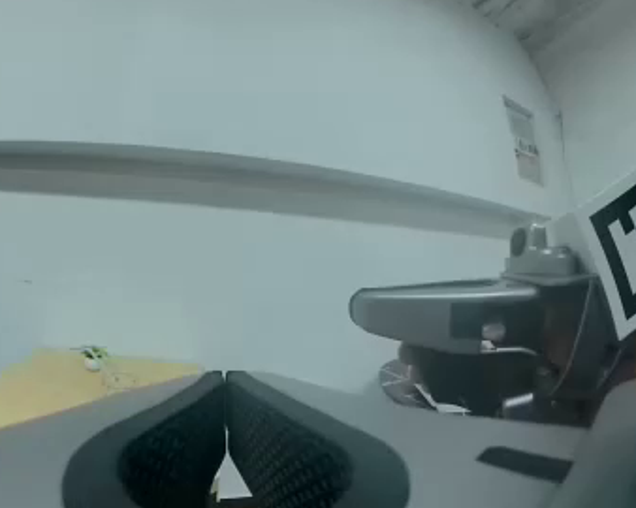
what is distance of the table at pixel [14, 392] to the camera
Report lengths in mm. 393 millimeters
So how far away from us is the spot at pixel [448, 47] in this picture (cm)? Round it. 151 centimeters
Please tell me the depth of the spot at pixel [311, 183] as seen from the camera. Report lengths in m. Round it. 1.24 meters
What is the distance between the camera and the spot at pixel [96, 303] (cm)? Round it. 81 centimeters
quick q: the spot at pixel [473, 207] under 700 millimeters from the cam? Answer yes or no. no
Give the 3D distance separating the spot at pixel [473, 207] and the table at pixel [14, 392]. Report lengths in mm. 2138 millimeters
